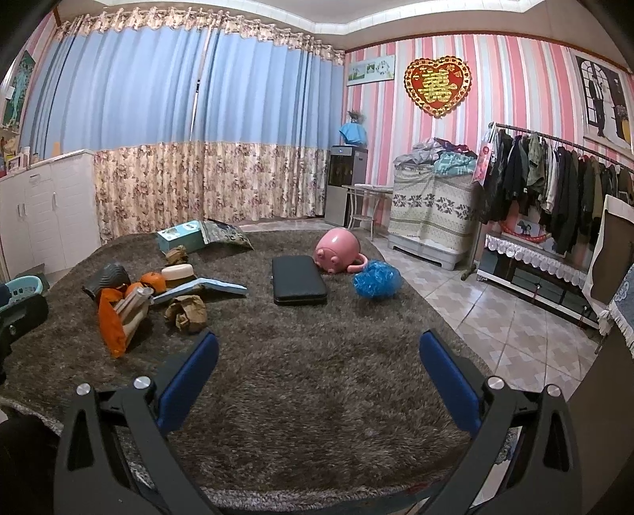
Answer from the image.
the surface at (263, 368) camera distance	23 cm
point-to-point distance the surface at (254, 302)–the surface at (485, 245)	200 cm
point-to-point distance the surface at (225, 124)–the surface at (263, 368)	261 cm
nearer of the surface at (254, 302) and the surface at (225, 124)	the surface at (254, 302)
